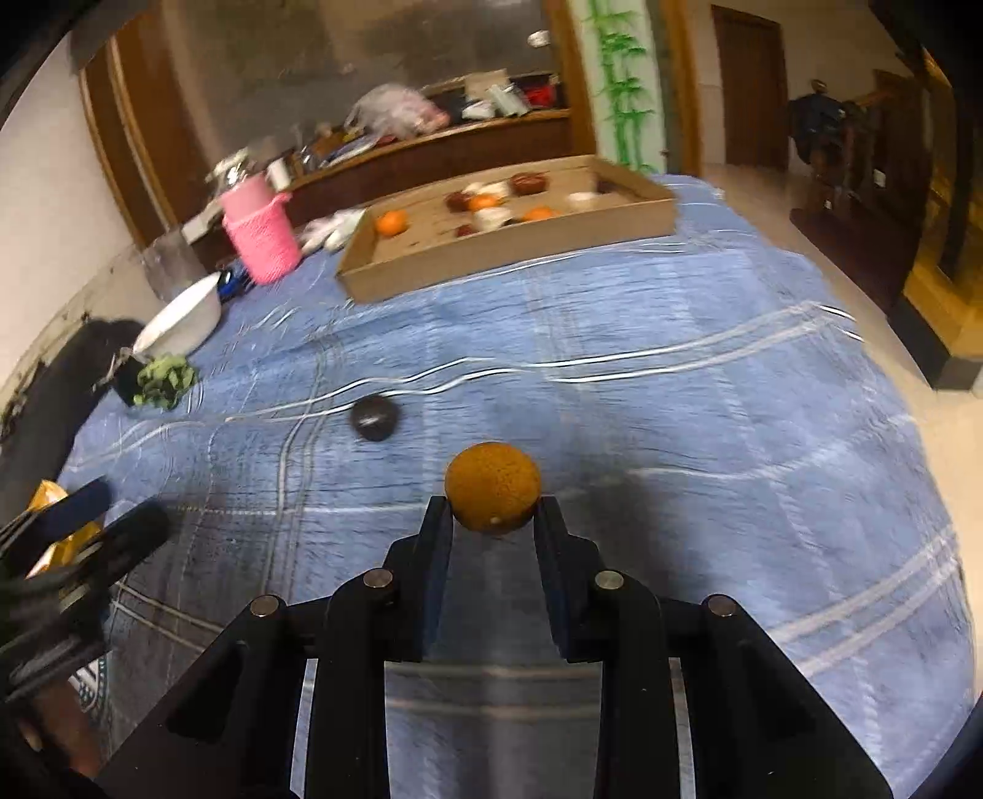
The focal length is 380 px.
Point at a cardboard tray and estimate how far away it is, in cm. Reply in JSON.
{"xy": [510, 252], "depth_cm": 27.9}
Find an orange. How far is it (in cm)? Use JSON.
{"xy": [493, 495], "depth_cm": 11.2}
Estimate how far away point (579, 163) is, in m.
0.410
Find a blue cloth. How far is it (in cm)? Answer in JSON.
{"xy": [676, 431], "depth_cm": 15.5}
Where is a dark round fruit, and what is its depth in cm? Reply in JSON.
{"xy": [373, 418], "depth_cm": 18.7}
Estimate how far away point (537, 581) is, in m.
0.127
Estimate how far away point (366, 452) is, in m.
0.188
